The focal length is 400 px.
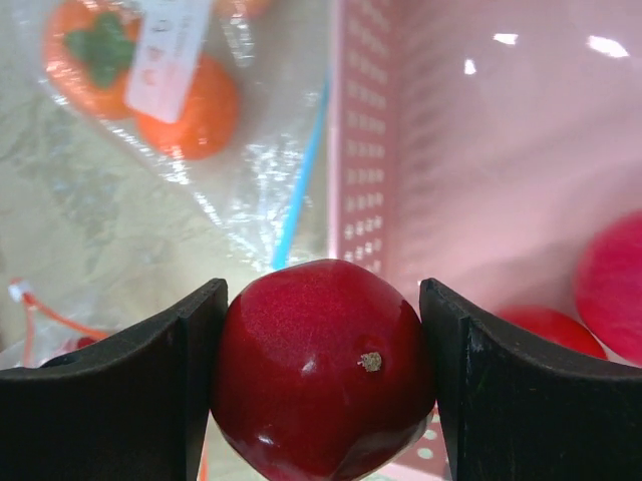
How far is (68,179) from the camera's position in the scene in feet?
1.316

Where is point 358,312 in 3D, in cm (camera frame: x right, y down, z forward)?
(0.9, 1.9, 11.4)

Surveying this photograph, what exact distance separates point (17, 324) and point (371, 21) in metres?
0.540

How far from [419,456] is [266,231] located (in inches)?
7.53

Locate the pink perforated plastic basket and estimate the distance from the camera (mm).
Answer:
(482, 150), 243 mm

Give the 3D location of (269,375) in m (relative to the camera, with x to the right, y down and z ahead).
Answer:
(-0.016, 0.034, 0.105)

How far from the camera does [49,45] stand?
0.277 m

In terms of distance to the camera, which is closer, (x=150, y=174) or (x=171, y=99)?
(x=171, y=99)

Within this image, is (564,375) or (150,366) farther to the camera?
(150,366)

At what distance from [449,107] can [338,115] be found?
92 mm

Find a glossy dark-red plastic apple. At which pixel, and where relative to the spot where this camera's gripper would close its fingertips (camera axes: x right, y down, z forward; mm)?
[323, 366], offset (0, 16, -46)

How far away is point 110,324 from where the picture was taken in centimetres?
41.4

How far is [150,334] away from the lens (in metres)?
0.092

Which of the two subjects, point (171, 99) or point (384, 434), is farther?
point (171, 99)

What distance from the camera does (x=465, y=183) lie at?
251mm

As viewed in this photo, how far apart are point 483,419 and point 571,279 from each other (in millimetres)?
183

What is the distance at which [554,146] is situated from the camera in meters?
0.227

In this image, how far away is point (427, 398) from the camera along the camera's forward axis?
4.66 inches

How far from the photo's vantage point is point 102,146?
374 mm
